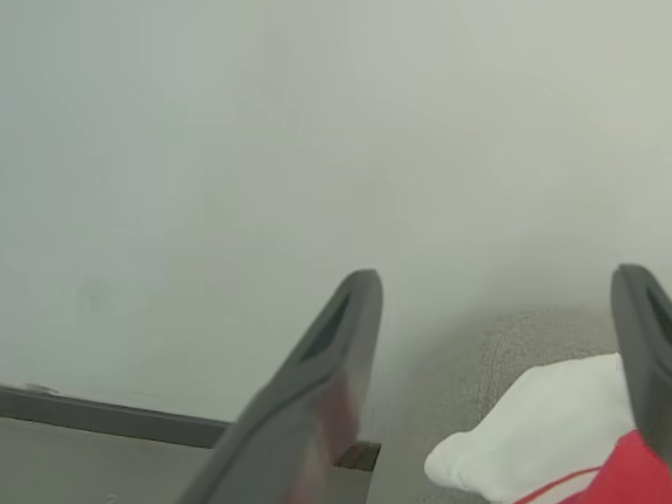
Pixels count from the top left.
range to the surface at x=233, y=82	35.7 cm
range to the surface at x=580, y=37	28.3 cm
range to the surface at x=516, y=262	39.6 cm
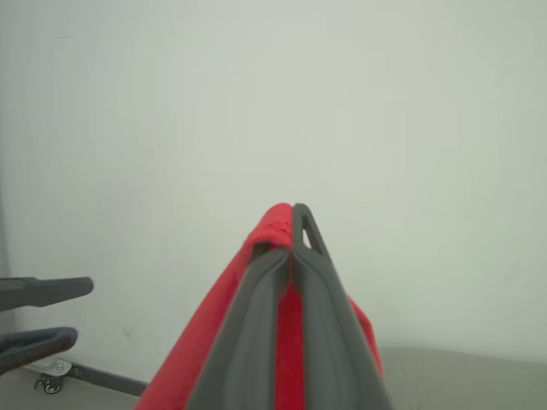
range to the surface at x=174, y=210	59.2 cm
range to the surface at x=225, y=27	49.9 cm
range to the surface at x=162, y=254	62.0 cm
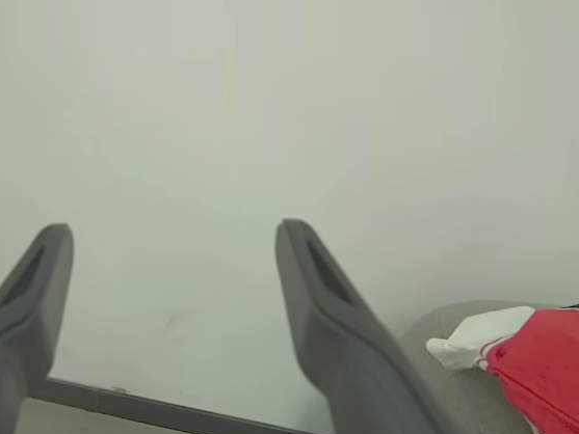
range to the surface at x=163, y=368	70.0 cm
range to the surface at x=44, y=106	54.2 cm
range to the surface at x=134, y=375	70.7 cm
